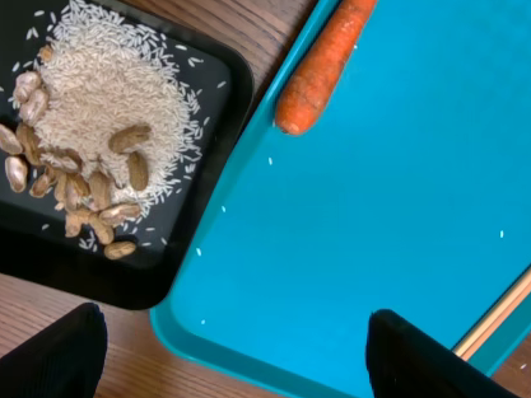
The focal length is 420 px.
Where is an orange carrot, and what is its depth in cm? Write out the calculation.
Position in the image: (311, 83)
Opposite edges: (322, 31), (353, 46)
Size in pixels = sqrt((353 - 322)**2 + (46 - 31)**2) = 34 px
Physical size ~ 2.1 cm
Depth = focal length * physical size / size in pixels = 420 * 2.1 / 34 = 25.9 cm
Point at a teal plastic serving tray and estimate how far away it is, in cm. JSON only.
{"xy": [394, 211], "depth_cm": 31.6}
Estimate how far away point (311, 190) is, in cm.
30.5
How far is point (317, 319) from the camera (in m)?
0.345
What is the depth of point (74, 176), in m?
0.278
